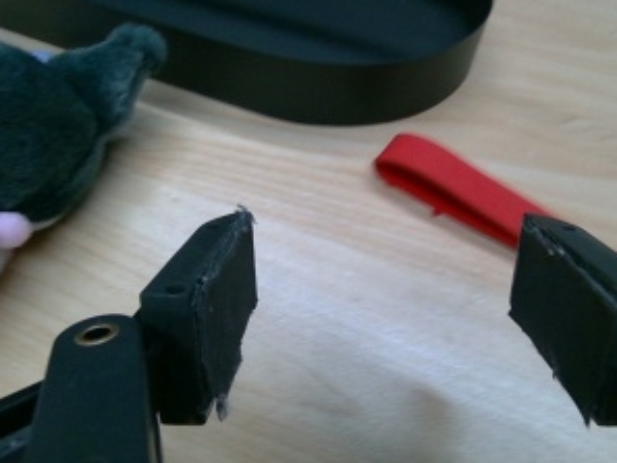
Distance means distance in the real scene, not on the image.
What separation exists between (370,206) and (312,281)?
0.123 ft

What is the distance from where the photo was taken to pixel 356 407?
4.75 inches

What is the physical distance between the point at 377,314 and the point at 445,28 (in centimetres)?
17.3

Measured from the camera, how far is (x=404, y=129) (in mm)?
187

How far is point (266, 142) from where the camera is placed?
0.180 m

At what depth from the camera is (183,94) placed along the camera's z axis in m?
0.195

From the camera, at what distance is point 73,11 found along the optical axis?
0.627ft

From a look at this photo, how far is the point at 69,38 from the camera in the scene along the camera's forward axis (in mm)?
203

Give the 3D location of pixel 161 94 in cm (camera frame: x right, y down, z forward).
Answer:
(-6.1, -5.8, 19.5)

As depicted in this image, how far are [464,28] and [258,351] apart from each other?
7.88 inches

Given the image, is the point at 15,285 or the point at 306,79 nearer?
the point at 15,285

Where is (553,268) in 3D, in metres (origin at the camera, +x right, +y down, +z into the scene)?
(0.046, 0.007, 0.080)

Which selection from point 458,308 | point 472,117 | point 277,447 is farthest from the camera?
point 472,117

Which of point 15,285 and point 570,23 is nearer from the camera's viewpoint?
point 15,285

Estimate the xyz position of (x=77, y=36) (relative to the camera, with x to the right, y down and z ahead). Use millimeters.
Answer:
(-98, -83, 200)

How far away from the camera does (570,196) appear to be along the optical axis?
0.168 meters

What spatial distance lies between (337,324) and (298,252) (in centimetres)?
2.8

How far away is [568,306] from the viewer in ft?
0.251

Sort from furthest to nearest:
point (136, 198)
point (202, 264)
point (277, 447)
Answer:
point (136, 198) > point (277, 447) > point (202, 264)

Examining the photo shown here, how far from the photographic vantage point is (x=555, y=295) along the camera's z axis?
80 millimetres

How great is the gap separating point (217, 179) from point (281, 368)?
0.075 m

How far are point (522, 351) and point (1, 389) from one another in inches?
5.64

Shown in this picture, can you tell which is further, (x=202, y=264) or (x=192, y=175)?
(x=192, y=175)
